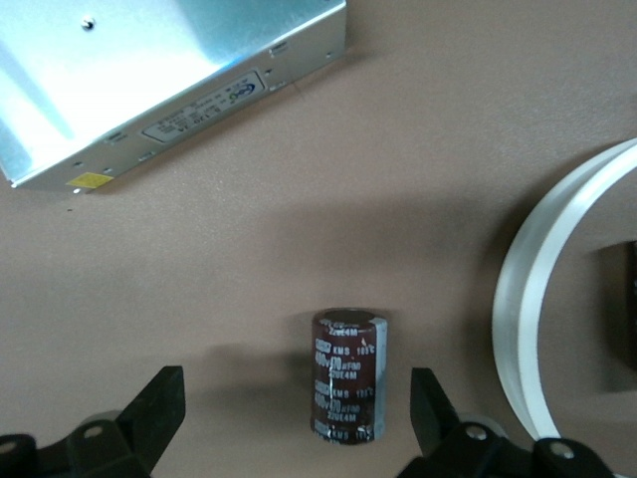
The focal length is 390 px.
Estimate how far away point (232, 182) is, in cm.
16.6
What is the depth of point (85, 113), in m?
0.128
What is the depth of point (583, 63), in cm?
15.9
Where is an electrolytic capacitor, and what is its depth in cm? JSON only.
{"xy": [346, 375], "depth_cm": 14.6}
